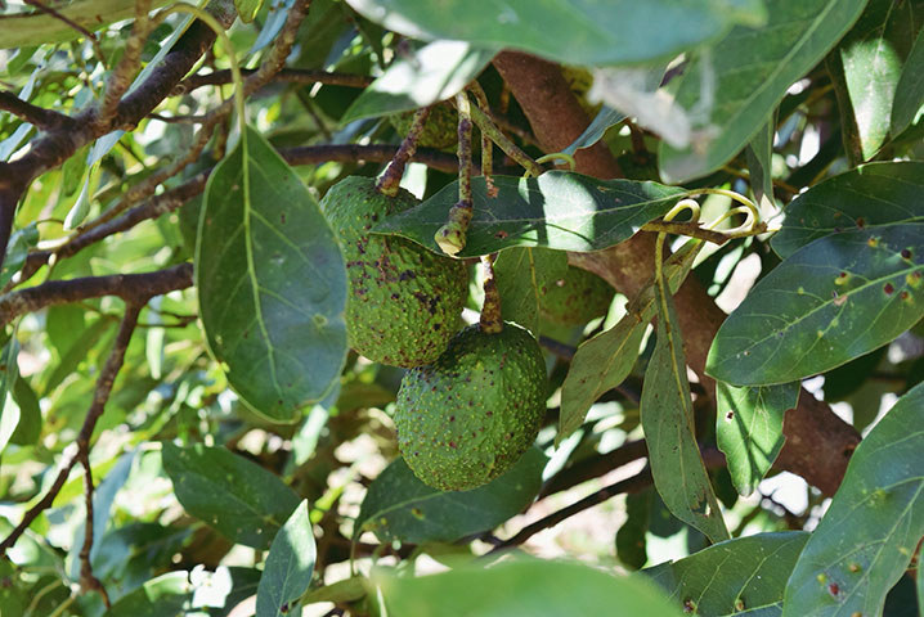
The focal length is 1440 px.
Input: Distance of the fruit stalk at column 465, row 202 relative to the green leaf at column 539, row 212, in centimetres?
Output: 3
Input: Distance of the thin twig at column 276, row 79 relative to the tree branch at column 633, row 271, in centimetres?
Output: 25
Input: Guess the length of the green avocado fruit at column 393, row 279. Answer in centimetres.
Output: 9
